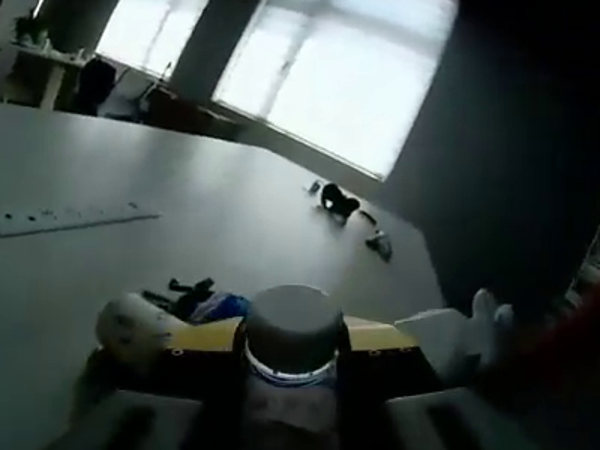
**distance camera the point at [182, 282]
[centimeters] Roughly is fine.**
37 cm

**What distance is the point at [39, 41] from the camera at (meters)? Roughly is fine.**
1.90 m

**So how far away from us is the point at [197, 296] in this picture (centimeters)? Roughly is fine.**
32 cm

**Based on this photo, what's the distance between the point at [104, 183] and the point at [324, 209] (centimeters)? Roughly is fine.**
79 cm

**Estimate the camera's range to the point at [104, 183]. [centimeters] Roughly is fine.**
49 cm

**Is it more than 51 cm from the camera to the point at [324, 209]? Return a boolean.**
True

